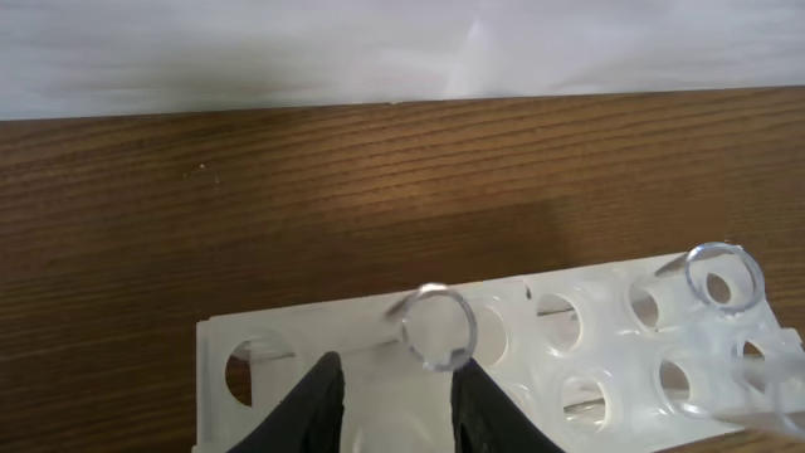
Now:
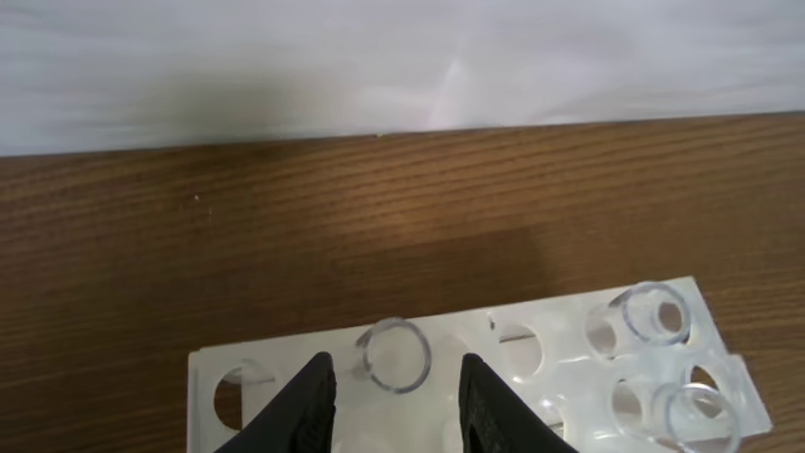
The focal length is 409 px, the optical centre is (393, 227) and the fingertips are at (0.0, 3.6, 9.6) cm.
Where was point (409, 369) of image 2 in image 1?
[446, 341]
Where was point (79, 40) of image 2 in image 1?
out of view
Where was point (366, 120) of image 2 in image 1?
[379, 87]
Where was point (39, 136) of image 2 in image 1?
[36, 100]
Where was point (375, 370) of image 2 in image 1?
[412, 341]
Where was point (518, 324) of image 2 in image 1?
[556, 294]
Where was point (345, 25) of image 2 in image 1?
out of view
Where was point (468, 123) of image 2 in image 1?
[486, 92]
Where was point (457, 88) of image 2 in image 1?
[477, 55]
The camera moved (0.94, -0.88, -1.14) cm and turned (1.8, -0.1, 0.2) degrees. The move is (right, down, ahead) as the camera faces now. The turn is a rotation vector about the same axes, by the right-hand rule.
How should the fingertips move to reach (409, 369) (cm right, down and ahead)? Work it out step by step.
Match in image 1: (446, 341)
Lens distortion: small
With the camera's turn undone = (446, 341) rotated by (-1.8, 0.1, -0.2) degrees = (448, 355)
Shift in x = 448 - 409 = 39 px
Pixels from centre = 448 - 393 = 55 px
Depth = (focal length × move right - pixels from centre × move ahead) / shift = (409 × 0.94 - 55 × (-1.14)) / 39 = (384.46 - (-62.7)) / 39 = 447.16 / 39 = 11.5 cm
Right of the camera = (x - centre x) × depth / focal length = (409 - 393) × 11.5 / 409 = 0.4 cm
Down from the camera = (y - centre y) × depth / focal length = (369 - 227) × 11.5 / 409 = 4.0 cm
Offset = (right, down, depth) - fingertips = (0.4, 4.0, 11.5) - (0.0, 3.6, 9.6) = (0.4, 0.4, 1.9) cm
Between the fingers? maybe
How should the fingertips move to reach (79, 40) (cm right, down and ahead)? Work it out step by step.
Match in image 1: out of view, so can't triangulate
Depth by eye ≈ 17.9 cm
Right of the camera ≈ -13.9 cm
Down from the camera ≈ -8.3 cm
Offset = (right, down, depth) - fingertips = (-13.9, -8.3, 17.9) - (0.0, 3.6, 9.6) = (-13.9, -11.9, 8.3) cm
Between the fingers? no
